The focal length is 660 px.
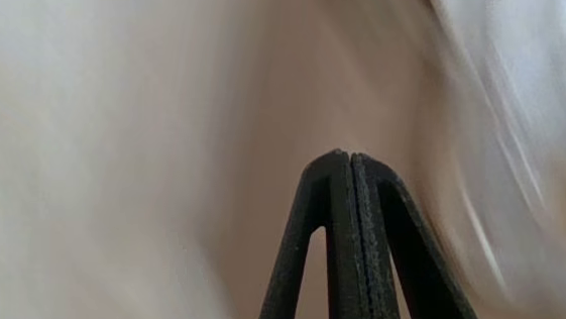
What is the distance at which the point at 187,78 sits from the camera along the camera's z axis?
0.973 feet

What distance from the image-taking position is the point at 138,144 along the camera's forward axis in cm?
30.2

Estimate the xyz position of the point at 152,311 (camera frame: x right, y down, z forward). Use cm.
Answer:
(-6.8, 7.9, 33.8)

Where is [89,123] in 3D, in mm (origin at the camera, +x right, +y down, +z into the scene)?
(-85, -15, 292)

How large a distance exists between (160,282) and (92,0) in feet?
0.465

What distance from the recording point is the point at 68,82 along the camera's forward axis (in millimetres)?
283

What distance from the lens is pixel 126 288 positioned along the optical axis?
1.085 feet

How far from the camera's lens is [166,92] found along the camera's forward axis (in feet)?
0.971

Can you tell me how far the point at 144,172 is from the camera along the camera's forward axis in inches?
12.13

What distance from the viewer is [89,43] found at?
27.9cm

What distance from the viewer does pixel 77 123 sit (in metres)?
0.291

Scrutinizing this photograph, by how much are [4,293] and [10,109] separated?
9.4 cm

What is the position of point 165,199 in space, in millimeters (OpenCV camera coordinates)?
(-56, 20, 317)

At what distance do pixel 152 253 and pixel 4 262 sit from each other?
0.069 m

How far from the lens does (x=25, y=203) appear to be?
0.980 feet

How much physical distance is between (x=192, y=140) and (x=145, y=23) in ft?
0.188

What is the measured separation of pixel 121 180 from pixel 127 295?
65mm
